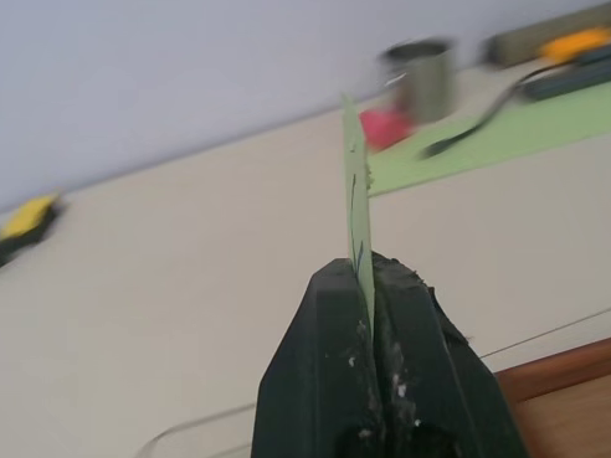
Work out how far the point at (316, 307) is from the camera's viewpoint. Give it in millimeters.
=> 74 mm
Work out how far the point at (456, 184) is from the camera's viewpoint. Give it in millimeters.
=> 433 mm
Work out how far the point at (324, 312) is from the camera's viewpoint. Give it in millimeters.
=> 73 mm
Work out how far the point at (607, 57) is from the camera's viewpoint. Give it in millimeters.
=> 535 mm
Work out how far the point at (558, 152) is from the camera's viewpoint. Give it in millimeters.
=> 440 mm
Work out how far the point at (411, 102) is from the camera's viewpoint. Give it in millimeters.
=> 542 mm
